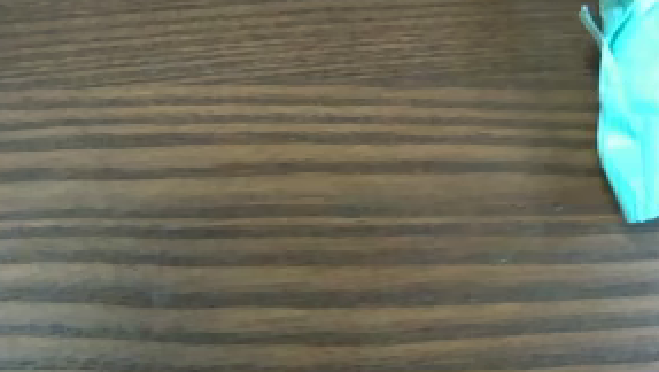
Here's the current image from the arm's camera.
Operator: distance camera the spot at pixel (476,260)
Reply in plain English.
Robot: The distance between the lens and the spot at pixel (476,260) is 18.2 cm.
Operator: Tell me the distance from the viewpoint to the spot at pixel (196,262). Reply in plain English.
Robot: The camera depth at the spot at pixel (196,262) is 17.2 cm.
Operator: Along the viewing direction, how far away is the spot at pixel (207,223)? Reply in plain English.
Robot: The estimated depth of the spot at pixel (207,223) from the camera is 17.5 cm.
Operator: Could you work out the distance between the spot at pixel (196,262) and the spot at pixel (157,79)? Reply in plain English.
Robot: The spot at pixel (196,262) and the spot at pixel (157,79) sit about 4.7 cm from each other.
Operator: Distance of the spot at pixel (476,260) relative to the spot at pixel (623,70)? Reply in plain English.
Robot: The estimated distance from the spot at pixel (476,260) to the spot at pixel (623,70) is 5.6 cm.
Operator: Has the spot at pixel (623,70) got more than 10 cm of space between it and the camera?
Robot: yes
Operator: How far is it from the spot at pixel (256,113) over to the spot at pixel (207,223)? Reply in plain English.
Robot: The vector from the spot at pixel (256,113) to the spot at pixel (207,223) has a length of 3.0 cm.
